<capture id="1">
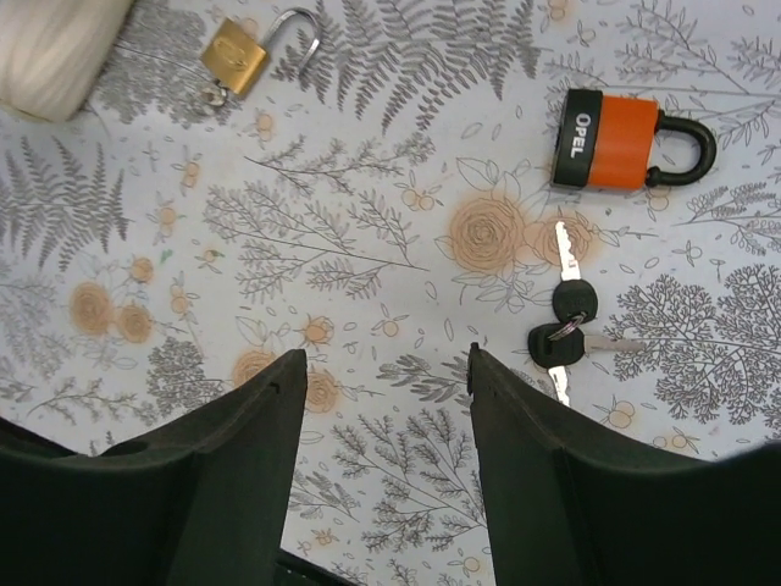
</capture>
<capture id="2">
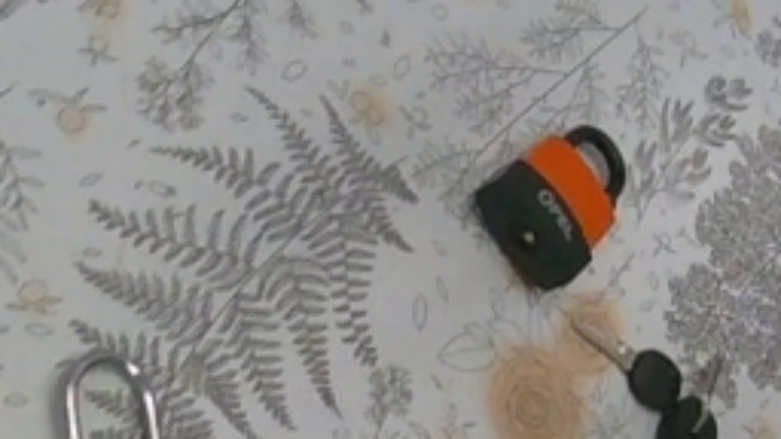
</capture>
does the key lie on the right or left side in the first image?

Right

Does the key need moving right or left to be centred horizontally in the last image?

Left

